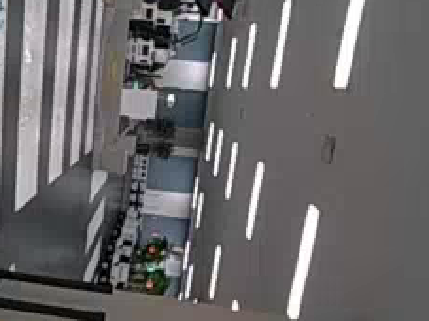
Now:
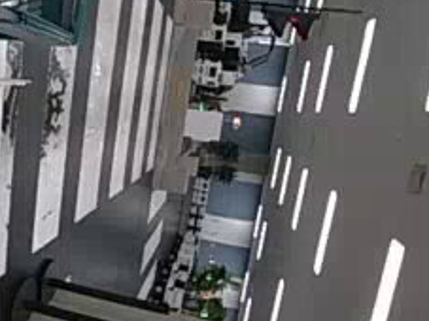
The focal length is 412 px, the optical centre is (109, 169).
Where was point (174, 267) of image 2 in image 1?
[119, 243]
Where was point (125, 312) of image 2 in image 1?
[70, 295]
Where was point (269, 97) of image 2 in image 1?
[200, 72]
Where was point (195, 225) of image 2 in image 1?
[137, 201]
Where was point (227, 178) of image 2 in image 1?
[165, 153]
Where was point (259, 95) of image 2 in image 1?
[192, 71]
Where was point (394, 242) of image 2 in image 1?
[311, 207]
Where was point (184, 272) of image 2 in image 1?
[128, 247]
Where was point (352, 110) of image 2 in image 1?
[274, 86]
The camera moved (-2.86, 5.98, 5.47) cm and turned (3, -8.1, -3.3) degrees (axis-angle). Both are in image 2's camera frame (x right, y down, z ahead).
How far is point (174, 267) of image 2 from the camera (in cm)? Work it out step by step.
Match in image 1: (119, 243)
Lens distortion: small
With the camera's turn undone = (119, 243) rotated by (-3, 8.1, 3.3) degrees = (173, 269)
Disparity in y = 269 - 267 = 2 px, too small to triangulate
Depth by eye ≈ 1028.2 cm
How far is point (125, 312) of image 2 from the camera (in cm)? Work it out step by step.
Match in image 1: (70, 295)
Lens distortion: small
With the camera's turn undone = (70, 295) rotated by (-3, 8.1, 3.3) degrees = (120, 318)
Disparity in y = 318 - 312 = 6 px, too small to triangulate
Depth by eye ≈ 300.8 cm
